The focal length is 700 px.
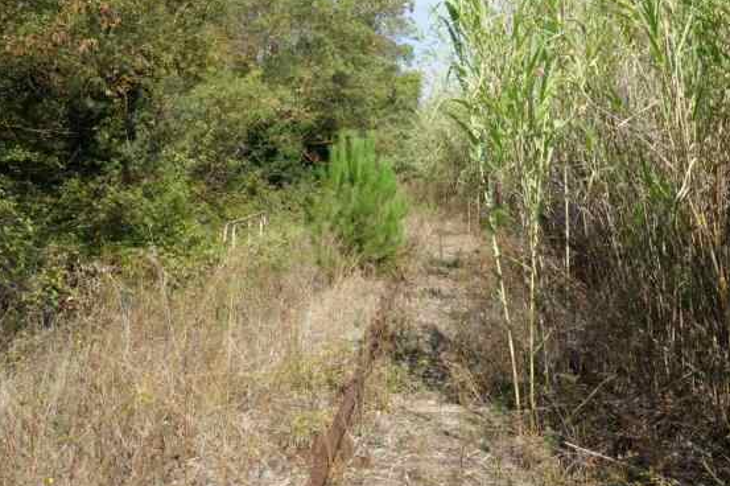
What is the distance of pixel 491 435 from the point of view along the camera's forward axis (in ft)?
17.0

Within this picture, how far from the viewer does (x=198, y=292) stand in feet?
27.5

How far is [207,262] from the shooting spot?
34.8ft

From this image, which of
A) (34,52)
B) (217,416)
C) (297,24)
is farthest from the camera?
(297,24)

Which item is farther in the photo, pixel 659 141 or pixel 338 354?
pixel 338 354

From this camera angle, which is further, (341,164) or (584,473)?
(341,164)

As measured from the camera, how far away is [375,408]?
5.73 metres

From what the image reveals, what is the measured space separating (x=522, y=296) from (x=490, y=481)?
3.37 meters

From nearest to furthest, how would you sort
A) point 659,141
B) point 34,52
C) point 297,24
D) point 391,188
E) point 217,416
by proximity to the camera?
point 659,141, point 217,416, point 34,52, point 391,188, point 297,24

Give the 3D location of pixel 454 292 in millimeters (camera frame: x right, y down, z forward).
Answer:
(1379, 757, 10714)

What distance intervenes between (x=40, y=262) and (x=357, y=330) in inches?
149

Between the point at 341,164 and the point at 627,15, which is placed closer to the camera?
the point at 627,15

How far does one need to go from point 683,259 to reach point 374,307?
5.32 metres

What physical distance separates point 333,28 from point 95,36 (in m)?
13.3

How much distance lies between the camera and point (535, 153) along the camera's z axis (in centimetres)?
502

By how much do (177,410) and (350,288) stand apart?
16.9ft

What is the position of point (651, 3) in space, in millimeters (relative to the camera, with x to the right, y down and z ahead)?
(1601, -1340, 3824)

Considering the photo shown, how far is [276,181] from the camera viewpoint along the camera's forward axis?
21.3 m

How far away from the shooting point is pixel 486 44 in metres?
5.01

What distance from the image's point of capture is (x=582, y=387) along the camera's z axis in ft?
18.6

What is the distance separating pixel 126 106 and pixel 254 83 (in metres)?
5.67

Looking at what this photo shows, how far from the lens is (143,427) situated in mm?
4590

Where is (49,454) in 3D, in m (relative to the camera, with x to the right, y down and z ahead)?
(-1.70, 1.15, 3.96)
